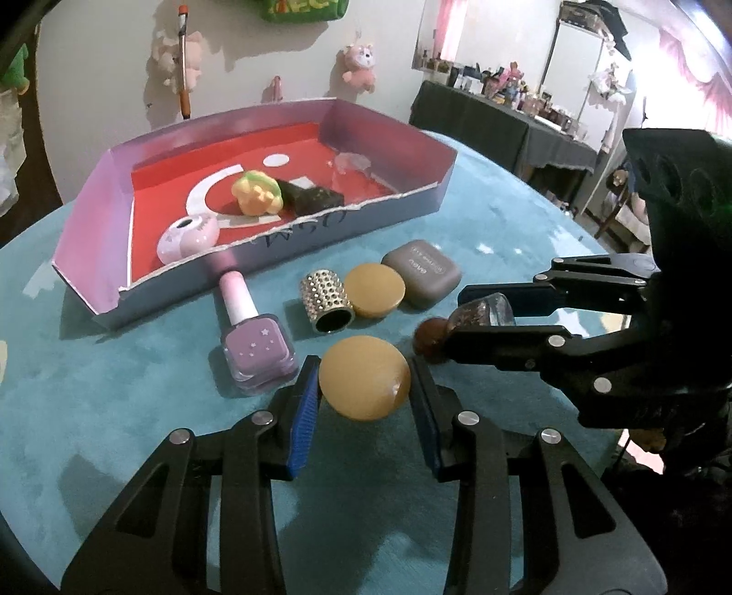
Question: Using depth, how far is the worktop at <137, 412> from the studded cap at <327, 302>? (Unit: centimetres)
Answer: roughly 12.9 centimeters

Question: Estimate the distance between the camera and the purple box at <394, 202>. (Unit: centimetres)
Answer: roughly 21.1 centimeters

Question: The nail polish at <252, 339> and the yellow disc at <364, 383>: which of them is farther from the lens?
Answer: the nail polish

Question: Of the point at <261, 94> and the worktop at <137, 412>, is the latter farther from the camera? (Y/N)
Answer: N

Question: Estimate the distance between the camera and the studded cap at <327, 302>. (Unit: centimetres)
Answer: roughly 15.0 centimeters

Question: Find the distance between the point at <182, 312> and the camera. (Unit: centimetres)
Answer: roughly 15.7 centimeters

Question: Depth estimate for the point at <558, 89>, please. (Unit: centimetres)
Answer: roughly 136.3 centimeters

